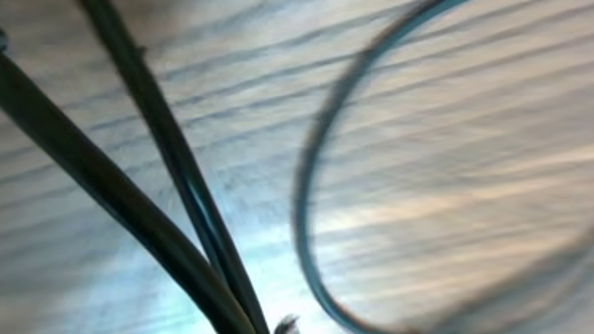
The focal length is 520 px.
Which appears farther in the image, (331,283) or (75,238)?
(331,283)

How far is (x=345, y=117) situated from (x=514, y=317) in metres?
0.116

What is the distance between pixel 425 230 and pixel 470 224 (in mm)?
16

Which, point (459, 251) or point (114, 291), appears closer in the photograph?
point (114, 291)

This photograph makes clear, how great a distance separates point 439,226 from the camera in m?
0.172

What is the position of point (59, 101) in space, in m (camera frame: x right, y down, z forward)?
(-0.057, -0.016, 0.122)

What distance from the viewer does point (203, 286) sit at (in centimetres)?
8.1

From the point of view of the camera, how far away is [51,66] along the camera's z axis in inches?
4.66

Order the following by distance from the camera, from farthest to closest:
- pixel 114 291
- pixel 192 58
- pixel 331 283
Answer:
pixel 331 283 → pixel 114 291 → pixel 192 58

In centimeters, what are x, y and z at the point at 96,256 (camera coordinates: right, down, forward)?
(-5.6, 2.5, 14.2)

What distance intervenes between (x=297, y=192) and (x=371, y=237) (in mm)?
31

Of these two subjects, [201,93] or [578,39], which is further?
[578,39]

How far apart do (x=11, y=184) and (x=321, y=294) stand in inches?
3.89

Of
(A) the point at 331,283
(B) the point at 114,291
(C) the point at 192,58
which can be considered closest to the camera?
(C) the point at 192,58

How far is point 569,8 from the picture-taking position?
150 mm

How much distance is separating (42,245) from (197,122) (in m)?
0.054

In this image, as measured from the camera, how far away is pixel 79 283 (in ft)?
0.473

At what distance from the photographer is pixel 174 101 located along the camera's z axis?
130mm

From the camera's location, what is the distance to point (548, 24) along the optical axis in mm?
151

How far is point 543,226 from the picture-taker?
0.185 metres

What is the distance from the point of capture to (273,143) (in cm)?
14.2

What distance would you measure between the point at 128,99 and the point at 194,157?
0.021 meters

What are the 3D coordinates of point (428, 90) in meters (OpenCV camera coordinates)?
(0.037, -0.022, 0.149)
